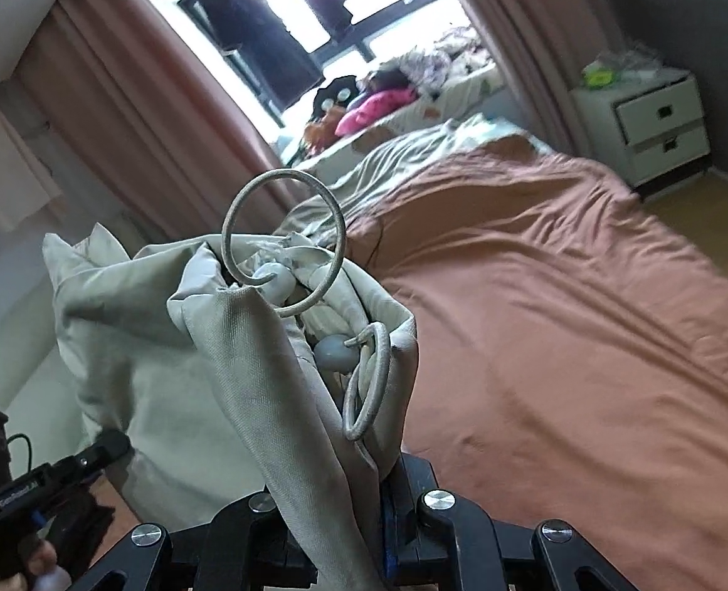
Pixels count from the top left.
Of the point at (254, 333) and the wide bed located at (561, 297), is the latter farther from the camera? Yes
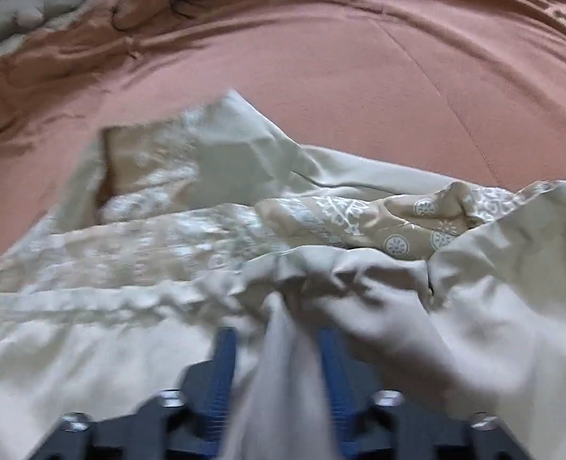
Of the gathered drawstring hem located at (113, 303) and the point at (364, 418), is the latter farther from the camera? No
